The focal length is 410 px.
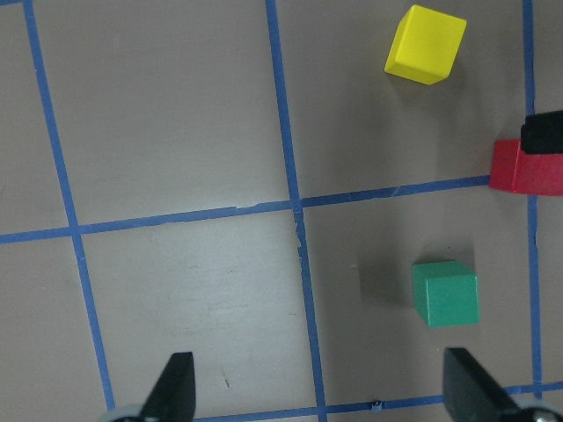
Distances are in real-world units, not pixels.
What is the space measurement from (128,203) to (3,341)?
0.223 meters

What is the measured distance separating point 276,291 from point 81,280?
0.215 metres

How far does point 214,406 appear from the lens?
466 mm

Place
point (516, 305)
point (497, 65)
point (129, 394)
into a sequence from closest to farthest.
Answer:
1. point (497, 65)
2. point (516, 305)
3. point (129, 394)

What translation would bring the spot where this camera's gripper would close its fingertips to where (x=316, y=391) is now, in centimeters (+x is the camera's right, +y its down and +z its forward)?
(2.3, 14.6, 29.8)

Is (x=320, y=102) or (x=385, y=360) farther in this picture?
(x=385, y=360)

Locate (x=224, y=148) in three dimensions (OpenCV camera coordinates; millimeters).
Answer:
(-62, -64, 418)

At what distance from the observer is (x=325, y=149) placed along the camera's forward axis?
415 mm

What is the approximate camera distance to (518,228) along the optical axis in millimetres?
422

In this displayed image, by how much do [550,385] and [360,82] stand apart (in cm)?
39.2

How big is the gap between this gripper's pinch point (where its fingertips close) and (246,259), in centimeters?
28.1

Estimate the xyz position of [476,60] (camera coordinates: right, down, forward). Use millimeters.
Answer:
(187, -147, 397)

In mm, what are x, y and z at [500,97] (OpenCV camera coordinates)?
(213, -112, 402)

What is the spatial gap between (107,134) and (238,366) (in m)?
0.288

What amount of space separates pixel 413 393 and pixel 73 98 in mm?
483

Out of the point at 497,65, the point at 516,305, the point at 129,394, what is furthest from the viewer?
the point at 129,394

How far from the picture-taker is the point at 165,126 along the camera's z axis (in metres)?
0.416

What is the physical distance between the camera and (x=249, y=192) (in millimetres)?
425

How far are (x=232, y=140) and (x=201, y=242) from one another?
113 mm

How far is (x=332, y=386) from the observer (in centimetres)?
45.7

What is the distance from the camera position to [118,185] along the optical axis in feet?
1.403

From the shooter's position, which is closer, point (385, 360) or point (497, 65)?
point (497, 65)

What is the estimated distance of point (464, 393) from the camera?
0.417 feet

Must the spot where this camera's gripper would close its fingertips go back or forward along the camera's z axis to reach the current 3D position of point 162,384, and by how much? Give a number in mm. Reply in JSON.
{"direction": "back", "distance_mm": 38}

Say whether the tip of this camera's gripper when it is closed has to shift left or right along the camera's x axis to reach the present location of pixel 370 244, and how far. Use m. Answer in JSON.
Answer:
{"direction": "right", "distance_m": 0.078}

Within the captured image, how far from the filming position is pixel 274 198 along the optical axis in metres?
0.425

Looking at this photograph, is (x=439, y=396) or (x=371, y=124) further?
(x=439, y=396)
